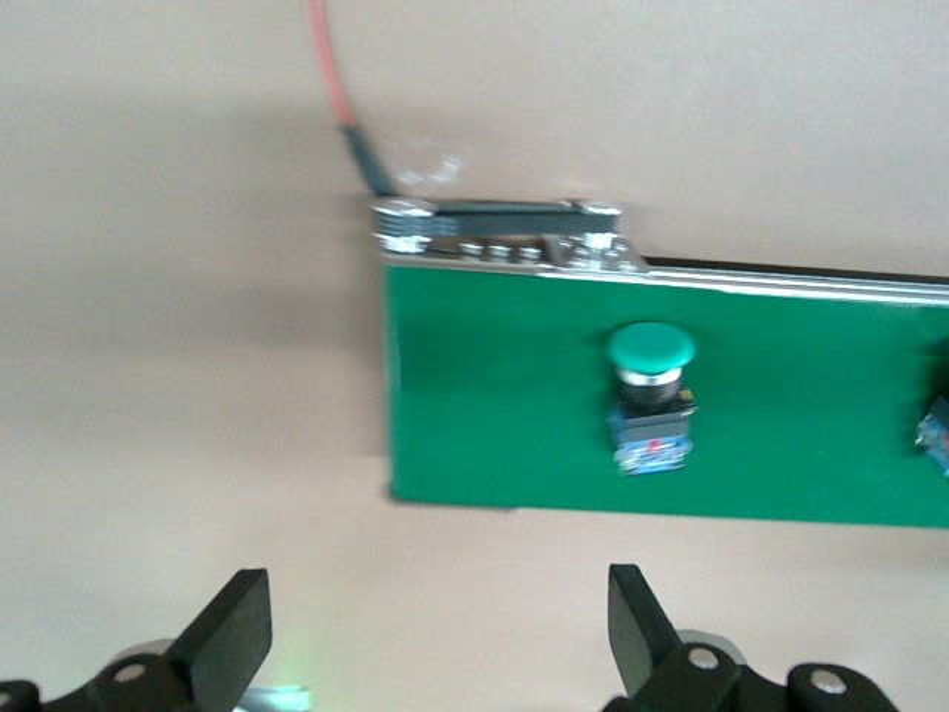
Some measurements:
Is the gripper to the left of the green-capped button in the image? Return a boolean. True
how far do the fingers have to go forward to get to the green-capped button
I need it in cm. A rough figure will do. 13 cm
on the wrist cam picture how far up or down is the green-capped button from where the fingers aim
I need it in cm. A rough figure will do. Up 6 cm
